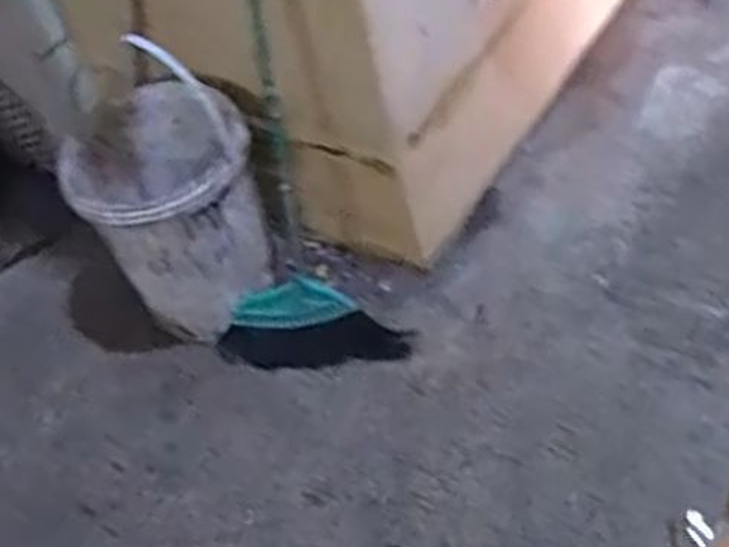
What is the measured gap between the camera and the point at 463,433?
5.199 feet

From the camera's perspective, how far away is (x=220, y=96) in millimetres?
1619

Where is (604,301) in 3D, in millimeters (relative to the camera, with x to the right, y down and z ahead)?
(405, 50, 1659)

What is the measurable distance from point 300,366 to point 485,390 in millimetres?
327

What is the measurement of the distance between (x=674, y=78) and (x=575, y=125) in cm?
21.4

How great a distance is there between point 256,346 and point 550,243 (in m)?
0.548

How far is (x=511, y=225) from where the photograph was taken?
1.818 meters

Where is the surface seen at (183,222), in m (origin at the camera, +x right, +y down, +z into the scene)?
(-0.283, -0.077, 1.601)

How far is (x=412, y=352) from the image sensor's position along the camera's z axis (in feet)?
5.606

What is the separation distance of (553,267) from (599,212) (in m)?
0.152

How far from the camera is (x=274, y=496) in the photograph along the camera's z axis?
1.543 meters

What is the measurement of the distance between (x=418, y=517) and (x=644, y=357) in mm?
444

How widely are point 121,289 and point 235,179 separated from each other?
300 mm

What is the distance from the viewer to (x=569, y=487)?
4.838 feet

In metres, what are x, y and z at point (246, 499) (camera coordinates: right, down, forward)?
(-0.182, 0.352, 1.536)

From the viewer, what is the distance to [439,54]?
1.652m

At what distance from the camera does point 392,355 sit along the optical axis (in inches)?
67.16

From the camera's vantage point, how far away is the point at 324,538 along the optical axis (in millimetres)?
1496
